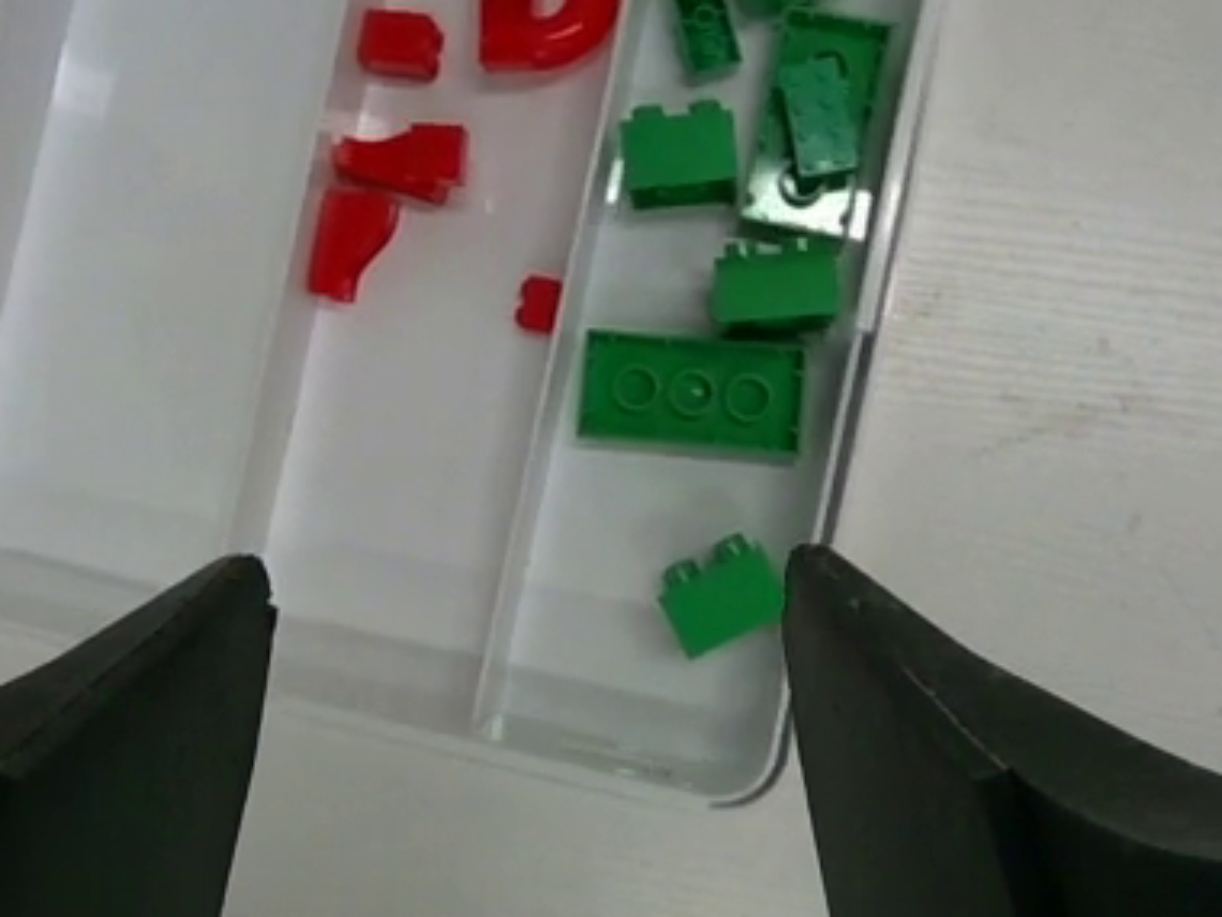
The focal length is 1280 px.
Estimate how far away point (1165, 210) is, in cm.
37.1
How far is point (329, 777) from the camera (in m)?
0.386
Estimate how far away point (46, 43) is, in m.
0.394
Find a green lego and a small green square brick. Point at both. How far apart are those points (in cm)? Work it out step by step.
Green lego: at (680, 390), depth ≈ 36.6 cm
Small green square brick: at (680, 162), depth ≈ 34.6 cm
Gap across the image ≈ 6.2 cm
Depth gap = 36.6 − 34.6 = 2.0 cm
Straight-line distance = √(gap across the image² + depth gap²) = √(6.2² + 2.0²) = 6.5 cm
